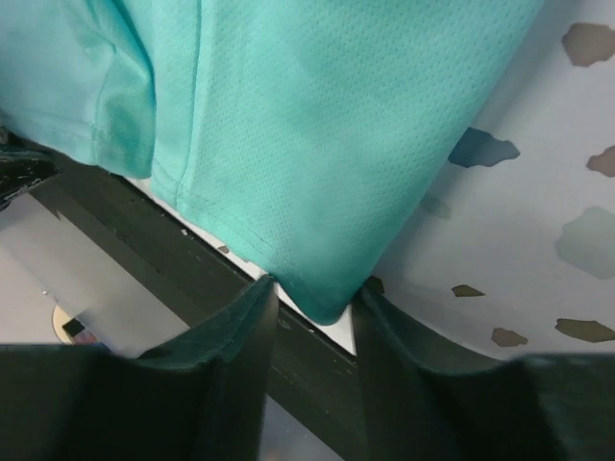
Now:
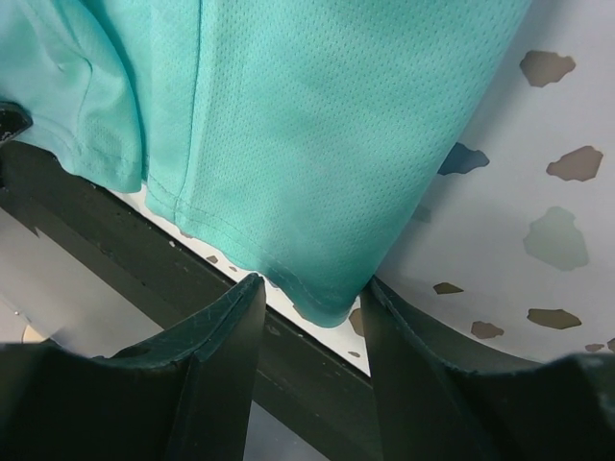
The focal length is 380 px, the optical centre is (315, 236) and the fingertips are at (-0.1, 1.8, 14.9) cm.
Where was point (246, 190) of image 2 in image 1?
[247, 180]
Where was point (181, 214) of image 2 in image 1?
[182, 200]
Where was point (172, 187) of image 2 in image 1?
[174, 172]
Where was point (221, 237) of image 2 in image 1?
[222, 227]
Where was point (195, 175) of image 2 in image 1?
[196, 161]
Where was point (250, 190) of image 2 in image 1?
[250, 180]
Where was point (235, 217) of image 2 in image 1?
[236, 207]
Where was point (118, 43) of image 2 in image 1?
[129, 20]
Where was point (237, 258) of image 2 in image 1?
[237, 250]
